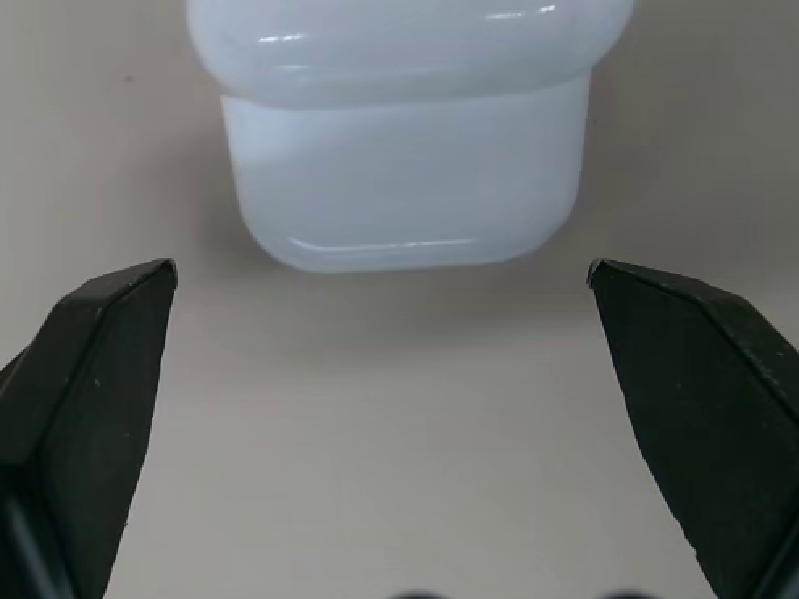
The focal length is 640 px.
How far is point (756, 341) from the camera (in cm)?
7.0
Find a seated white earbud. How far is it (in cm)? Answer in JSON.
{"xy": [399, 55], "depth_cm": 7.7}
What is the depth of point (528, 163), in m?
0.083
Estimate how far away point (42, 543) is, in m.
0.061
